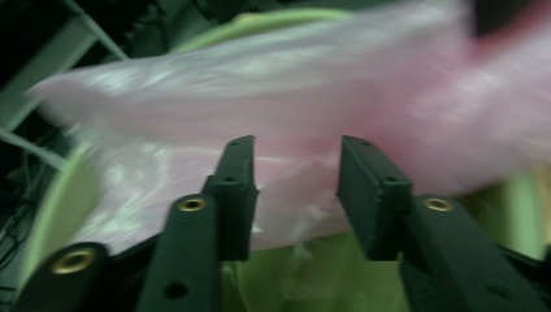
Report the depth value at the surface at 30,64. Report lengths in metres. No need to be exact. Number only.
1.5
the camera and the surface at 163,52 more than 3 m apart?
Nope.
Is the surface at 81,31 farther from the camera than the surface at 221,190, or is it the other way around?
surface at 81,31
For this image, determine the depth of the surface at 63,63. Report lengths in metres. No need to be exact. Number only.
1.6
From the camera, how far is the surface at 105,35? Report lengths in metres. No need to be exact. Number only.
1.7
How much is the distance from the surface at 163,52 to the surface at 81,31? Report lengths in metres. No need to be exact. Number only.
0.4
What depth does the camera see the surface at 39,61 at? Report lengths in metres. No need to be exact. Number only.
1.5
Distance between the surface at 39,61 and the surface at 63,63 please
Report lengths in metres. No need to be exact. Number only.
0.1
